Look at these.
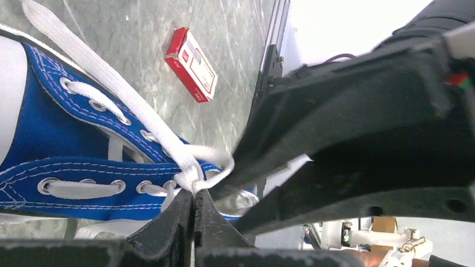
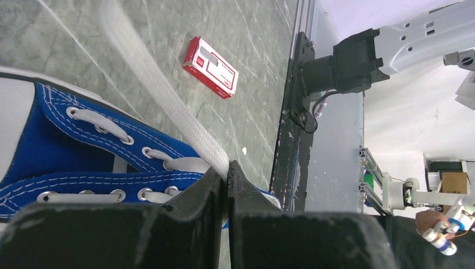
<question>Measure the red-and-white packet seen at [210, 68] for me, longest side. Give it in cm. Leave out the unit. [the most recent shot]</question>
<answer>7.3</answer>
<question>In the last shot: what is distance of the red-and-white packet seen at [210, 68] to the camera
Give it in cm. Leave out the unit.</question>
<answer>26.9</answer>
